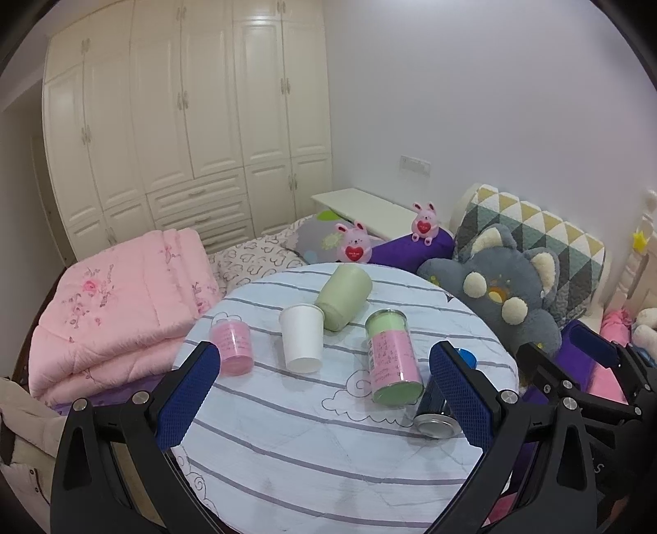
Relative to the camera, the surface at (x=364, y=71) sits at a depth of 135cm.
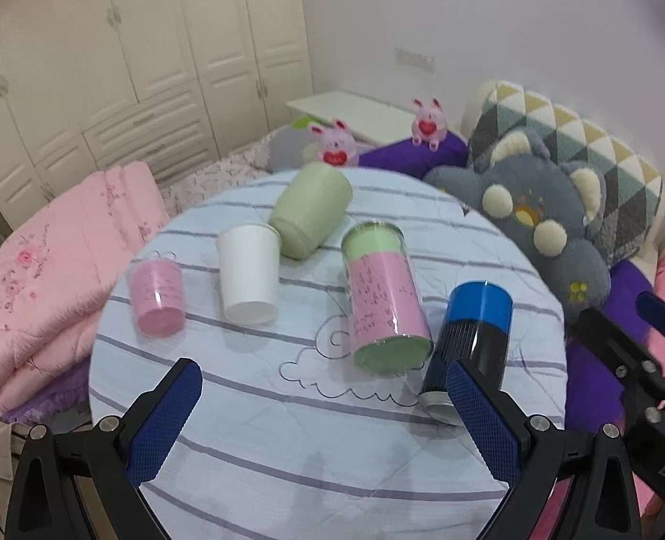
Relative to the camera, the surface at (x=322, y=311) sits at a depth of 30cm.
